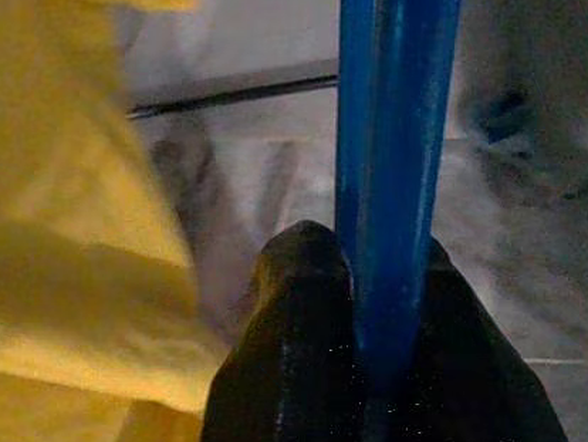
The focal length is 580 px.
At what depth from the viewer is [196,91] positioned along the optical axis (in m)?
0.848

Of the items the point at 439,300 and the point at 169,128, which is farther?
the point at 169,128

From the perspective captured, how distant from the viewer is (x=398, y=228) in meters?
0.060

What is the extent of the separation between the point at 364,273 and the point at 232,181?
30.00 inches

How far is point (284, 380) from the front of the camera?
5.9cm

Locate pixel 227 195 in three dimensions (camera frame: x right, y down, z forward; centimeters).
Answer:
(-9.2, -3.6, 81.2)

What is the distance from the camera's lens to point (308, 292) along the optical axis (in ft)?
0.228

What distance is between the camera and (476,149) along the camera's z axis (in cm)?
77.1

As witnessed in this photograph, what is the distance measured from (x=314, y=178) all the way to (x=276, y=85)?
0.151 m

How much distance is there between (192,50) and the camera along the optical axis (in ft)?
2.833

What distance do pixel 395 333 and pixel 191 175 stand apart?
2.561ft

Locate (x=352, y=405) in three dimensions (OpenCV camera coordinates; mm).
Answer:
(6, 20, 61)

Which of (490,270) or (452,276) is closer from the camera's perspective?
(452,276)

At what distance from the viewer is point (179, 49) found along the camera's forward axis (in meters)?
0.867

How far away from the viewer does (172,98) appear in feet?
2.788

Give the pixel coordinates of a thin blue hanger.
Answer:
(398, 104)

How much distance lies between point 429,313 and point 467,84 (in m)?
0.763
